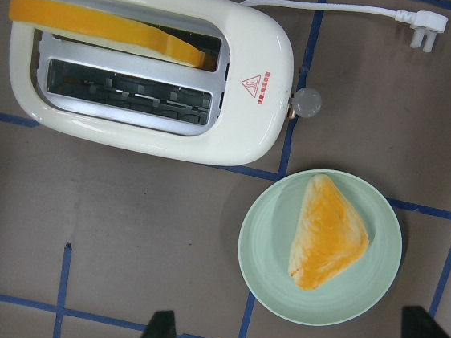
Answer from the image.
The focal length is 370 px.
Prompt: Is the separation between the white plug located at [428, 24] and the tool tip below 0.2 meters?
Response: No

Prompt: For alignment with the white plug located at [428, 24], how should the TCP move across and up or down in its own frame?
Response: Right 0.174 meters, then up 0.207 meters

